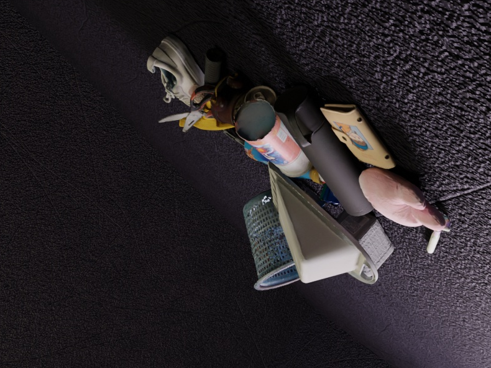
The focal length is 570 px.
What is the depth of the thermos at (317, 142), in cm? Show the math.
Edge pixels: (284, 91), (370, 212)
True span across the view ≈ 23.2 cm
Span in the image = sqrt((370 - 284)^2 + (212 - 91)^2) = 148 px
Depth = focal length * true span / span in the image = 570 * 23.2 / 148 = 89.4 cm
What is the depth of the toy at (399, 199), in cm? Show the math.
Edge pixels: (360, 173), (449, 229)
True span across the view ≈ 15.7 cm
Span in the image = sqrt((449 - 360)^2 + (229 - 173)^2) = 105 px
Depth = focal length * true span / span in the image = 570 * 15.7 / 105 = 85.2 cm
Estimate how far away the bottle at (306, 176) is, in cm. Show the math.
Edge pixels: (245, 150), (323, 180)
True span across the view ≈ 16.5 cm
Span in the image = sqrt((323 - 245)^2 + (180 - 150)^2) = 84 px
Depth = focal length * true span / span in the image = 570 * 16.5 / 84 = 112.0 cm
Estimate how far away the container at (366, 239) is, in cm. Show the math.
Edge pixels: (343, 210), (384, 262)
True span across the view ≈ 13.3 cm
Span in the image = sqrt((384 - 343)^2 + (262 - 210)^2) = 66 px
Depth = focal length * true span / span in the image = 570 * 13.3 / 66 = 114.9 cm
